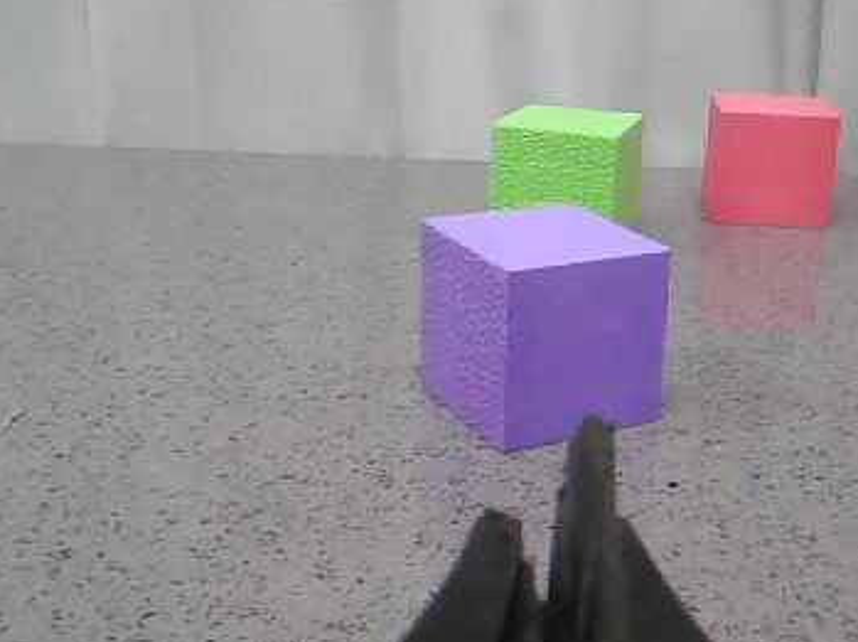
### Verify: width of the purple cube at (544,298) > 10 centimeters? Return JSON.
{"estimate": false}

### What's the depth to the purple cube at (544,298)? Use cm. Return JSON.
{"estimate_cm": 35.9}

